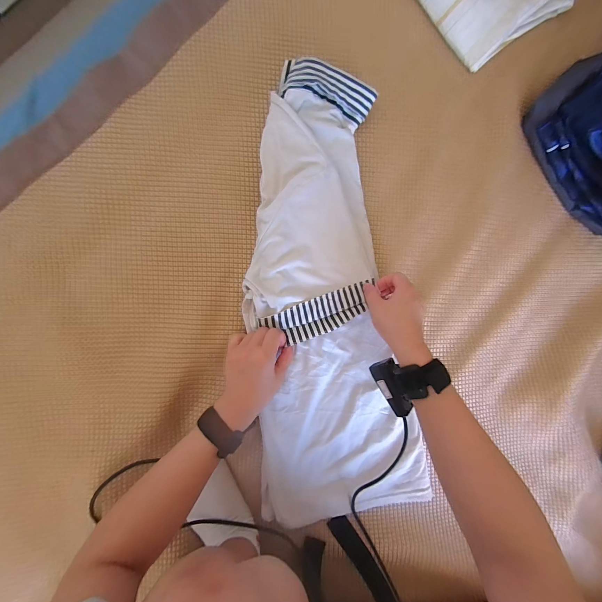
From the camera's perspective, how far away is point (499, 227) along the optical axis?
0.442 metres

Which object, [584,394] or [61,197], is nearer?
[61,197]

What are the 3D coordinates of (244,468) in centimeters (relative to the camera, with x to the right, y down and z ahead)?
(-9.0, 26.4, 43.4)

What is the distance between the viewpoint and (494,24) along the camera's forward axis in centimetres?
39.3

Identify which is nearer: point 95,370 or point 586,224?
point 95,370

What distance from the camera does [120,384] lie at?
14.99 inches

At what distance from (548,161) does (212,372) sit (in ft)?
2.018

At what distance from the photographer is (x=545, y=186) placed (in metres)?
0.451

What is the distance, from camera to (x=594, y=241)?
47.0cm

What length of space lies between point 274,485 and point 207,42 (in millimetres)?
633

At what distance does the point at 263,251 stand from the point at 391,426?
327 mm

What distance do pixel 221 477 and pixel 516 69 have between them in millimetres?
785

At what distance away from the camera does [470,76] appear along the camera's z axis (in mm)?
427

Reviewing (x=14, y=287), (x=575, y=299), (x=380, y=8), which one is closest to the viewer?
(x=14, y=287)

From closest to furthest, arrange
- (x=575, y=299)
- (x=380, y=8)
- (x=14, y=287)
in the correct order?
1. (x=14, y=287)
2. (x=380, y=8)
3. (x=575, y=299)

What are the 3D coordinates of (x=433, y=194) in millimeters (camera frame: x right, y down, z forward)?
(205, -164, 424)

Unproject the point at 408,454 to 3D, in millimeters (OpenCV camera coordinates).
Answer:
(167, 239, 429)

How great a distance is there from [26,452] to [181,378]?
9.00 inches

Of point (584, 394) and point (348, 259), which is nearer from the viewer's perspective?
point (348, 259)

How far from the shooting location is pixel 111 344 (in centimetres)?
37.9

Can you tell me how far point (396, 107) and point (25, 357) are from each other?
628mm

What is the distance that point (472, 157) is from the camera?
0.424 meters

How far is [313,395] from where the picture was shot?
1.327 ft
